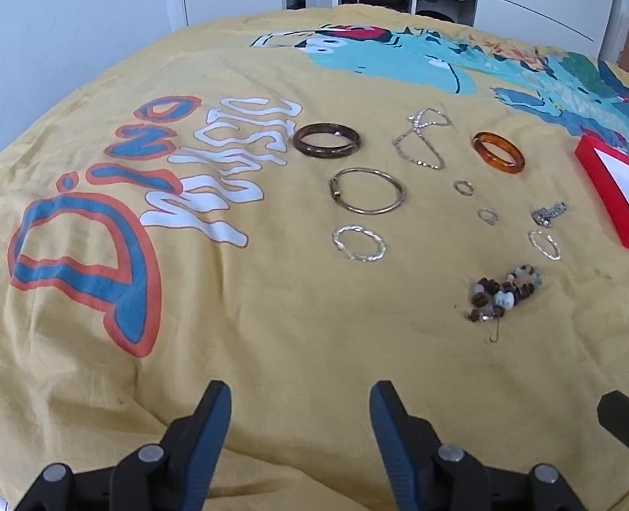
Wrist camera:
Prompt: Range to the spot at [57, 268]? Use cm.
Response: 22.3 cm

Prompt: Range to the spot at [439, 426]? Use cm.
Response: 16.5 cm

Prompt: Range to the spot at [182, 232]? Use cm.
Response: 25.1 cm

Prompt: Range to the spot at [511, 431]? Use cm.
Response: 16.1 cm

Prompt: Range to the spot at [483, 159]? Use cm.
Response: 36.5 cm

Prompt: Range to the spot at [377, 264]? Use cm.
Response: 24.4 cm

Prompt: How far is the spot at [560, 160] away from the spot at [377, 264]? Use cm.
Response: 37.7 cm

